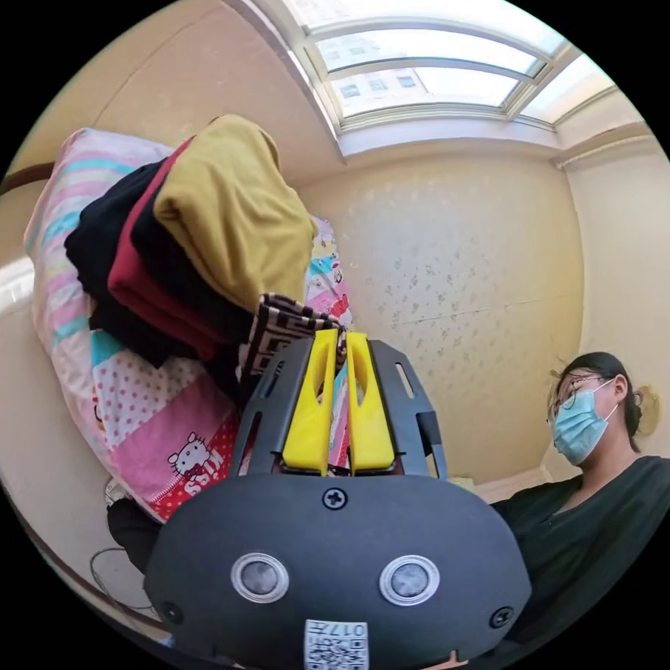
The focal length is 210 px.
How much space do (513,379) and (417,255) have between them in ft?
5.066

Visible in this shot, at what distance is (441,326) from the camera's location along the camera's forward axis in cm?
167.1

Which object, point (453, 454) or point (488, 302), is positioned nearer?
point (488, 302)

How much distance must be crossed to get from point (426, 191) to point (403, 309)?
100.9 centimetres

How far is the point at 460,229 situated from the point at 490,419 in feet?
6.497

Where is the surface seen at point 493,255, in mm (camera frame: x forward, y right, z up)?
(1320, 1273, 649)

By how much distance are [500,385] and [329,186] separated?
2.479 metres

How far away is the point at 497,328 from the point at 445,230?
0.961 m

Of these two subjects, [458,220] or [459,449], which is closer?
[458,220]

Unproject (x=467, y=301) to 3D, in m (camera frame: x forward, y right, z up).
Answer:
(1.524, 1.107, 0.283)

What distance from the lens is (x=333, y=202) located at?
5.174 feet

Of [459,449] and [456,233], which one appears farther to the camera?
[459,449]

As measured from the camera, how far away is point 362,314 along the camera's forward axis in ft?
6.121

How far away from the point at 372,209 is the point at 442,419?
2.190 m

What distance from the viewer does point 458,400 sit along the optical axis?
184.8 centimetres

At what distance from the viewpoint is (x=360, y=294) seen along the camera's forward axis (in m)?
1.807

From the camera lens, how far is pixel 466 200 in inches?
48.91

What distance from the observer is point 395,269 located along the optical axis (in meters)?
1.631

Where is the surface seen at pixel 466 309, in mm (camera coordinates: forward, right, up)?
(1548, 1113, 217)

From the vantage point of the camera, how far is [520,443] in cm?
174.8

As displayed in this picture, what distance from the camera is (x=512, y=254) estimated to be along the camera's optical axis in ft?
4.113
